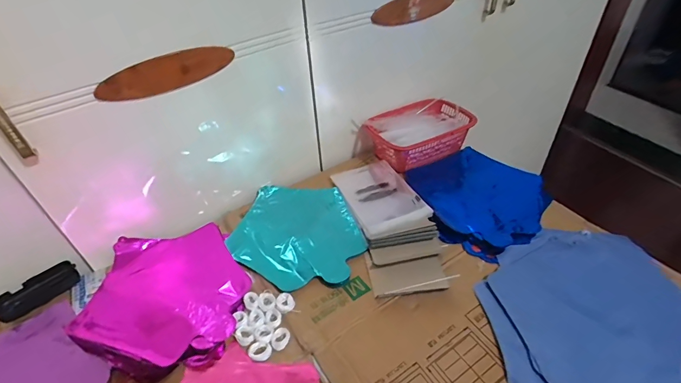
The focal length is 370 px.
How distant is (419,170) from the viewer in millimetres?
800

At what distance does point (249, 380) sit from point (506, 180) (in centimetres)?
60.1

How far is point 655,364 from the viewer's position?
18.99 inches

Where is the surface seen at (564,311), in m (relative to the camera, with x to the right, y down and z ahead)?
(0.322, 0.173, 0.537)

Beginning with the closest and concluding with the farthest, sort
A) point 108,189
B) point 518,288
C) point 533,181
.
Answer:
point 518,288 → point 108,189 → point 533,181

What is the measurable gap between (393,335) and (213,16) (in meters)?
0.563

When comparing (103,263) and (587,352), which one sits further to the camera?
(103,263)

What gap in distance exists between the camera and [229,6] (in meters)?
0.592

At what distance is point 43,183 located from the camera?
1.808ft

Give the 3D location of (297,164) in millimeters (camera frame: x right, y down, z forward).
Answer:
(-89, -57, 778)

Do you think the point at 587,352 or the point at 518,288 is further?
the point at 518,288

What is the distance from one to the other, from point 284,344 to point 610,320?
1.519ft

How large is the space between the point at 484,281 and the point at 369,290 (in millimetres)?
179

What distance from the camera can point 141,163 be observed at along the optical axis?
0.641 meters

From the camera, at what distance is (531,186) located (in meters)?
0.747

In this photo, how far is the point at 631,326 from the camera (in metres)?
0.527

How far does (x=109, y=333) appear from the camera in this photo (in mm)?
526

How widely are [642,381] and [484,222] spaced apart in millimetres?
293

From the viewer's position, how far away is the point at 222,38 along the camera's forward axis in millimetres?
620

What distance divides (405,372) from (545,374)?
0.175m

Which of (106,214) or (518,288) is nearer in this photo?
(518,288)

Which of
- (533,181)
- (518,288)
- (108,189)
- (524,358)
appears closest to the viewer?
(524,358)

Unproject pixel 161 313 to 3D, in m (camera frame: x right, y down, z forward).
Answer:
(-0.264, 0.180, 0.553)
